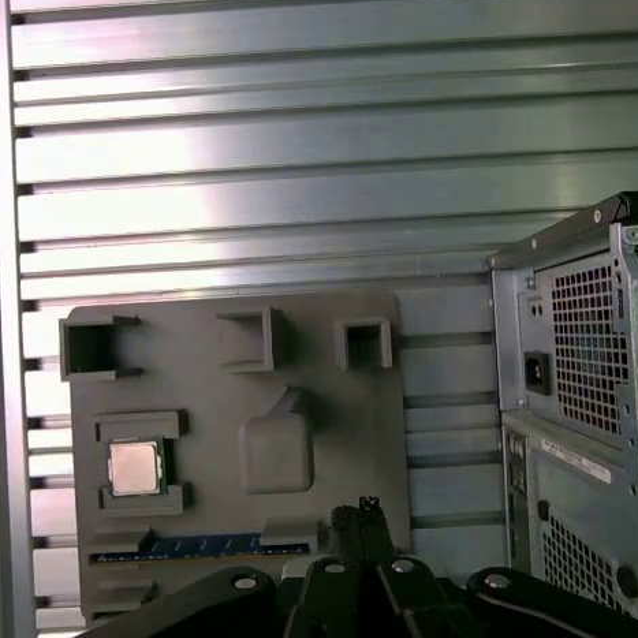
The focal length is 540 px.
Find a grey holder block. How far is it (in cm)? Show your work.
Position in the image: (364, 347)
Edge pixels: (335, 344), (391, 342)
Apparent size = √((391 − 335)² + (344 − 342)²) = 56 px
True size ≈ 3.3 cm
Distance = focal length × true size ÷ apparent size = 540 × 3.3 ÷ 56 = 31.8 cm
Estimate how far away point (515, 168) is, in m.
0.364
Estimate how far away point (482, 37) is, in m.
0.367
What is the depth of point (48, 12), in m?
0.374
